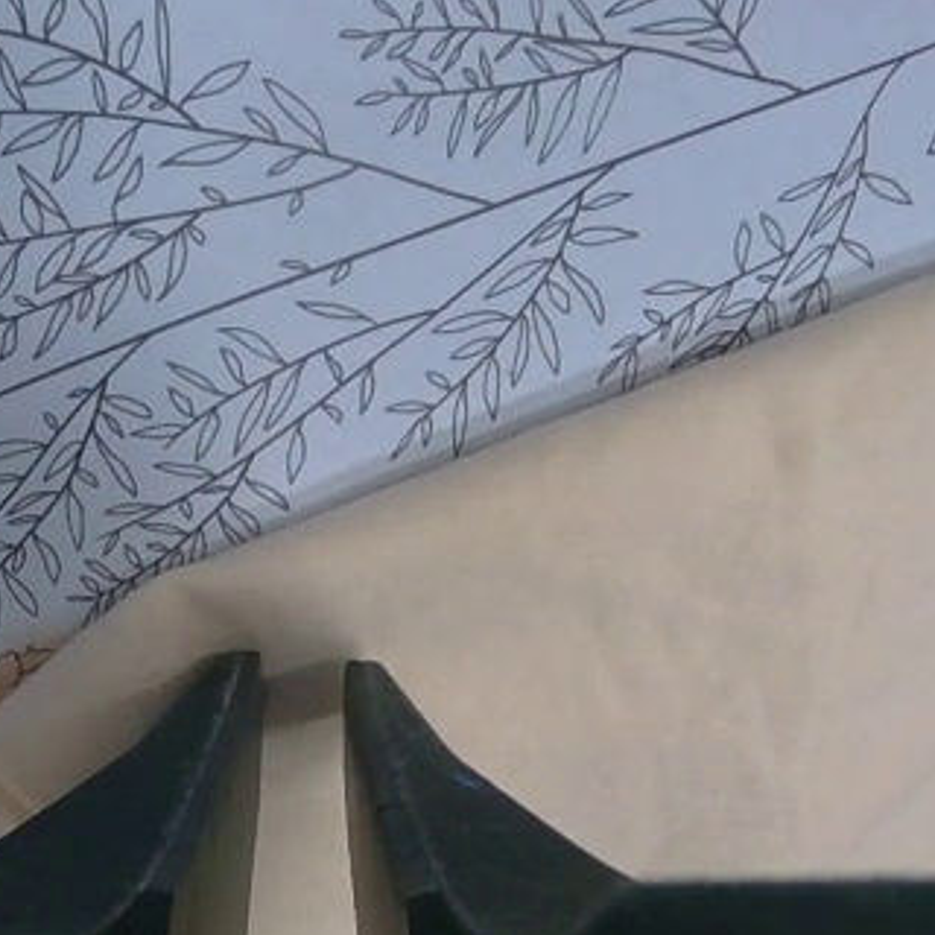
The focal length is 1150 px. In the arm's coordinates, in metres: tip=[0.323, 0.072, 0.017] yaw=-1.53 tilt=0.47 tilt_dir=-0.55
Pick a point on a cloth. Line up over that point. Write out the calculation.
Cloth: pixel (892, 591)
Spot straight below the gripper: (296, 680)
Error right in the image ≈ 0.092 m
Error up in the image ≈ 0.000 m
Image right, in the arm's axes = (cos(yaw), sin(yaw)) = (cos(-1.53), sin(-1.53)) = (0.041, -0.999)
Image up, in the arm's axes = (-sin(yaw), cos(yaw)) = (0.999, 0.041)
Move = error right * image right + error up * image up = 0.092 * (0.041, -0.999) + 0.000 * (0.999, 0.041) = (0.004, -0.092) m
Target = tip + move = (0.323, 0.072) + (0.004, -0.092) = (0.327, -0.020) m
Distance to move = sqrt(0.004^2 + (-0.092)^2) = 0.092 m
Lined up to begin with (within 0.02 m)? 0.092 >= 0.02, so no
